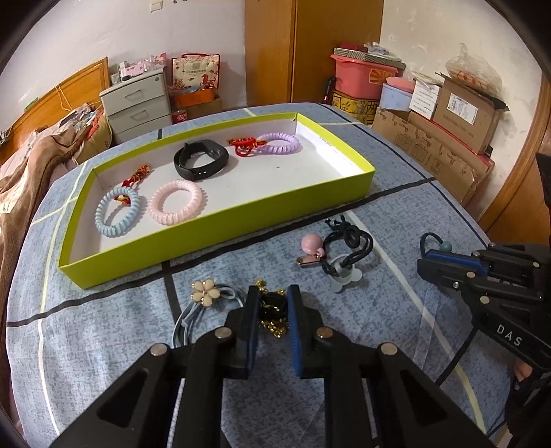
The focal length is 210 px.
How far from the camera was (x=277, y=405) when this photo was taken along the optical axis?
8.7 cm

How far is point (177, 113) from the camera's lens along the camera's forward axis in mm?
1146

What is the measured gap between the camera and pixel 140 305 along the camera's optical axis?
0.393 feet

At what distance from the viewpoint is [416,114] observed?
606 millimetres

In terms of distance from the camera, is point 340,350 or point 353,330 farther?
point 353,330

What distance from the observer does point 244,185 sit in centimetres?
19.4

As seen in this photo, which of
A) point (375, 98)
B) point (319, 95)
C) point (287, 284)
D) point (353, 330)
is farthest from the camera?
point (319, 95)

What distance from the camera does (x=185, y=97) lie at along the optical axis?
113.5 cm

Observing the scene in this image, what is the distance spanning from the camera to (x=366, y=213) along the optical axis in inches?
6.96

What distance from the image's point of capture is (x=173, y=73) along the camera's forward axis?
100.8 cm

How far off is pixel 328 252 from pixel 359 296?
0.130ft

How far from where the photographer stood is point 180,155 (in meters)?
0.211

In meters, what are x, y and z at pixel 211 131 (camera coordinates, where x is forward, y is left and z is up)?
(0.224, 0.073, 0.126)

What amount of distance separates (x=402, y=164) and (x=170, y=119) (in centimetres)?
128.8

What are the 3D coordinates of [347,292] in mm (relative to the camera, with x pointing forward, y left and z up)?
(132, -50, -37)

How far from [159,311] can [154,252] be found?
0.040 metres

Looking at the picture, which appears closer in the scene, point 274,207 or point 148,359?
point 148,359

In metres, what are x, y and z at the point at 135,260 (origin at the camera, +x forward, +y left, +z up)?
(0.125, 0.095, -0.016)

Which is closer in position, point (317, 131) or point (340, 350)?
point (340, 350)

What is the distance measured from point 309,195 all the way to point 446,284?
4.91 inches

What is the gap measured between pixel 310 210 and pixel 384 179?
117 millimetres

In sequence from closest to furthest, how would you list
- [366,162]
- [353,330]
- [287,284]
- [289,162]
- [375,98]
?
[353,330] < [287,284] < [366,162] < [289,162] < [375,98]

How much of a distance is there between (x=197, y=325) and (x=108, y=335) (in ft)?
0.233
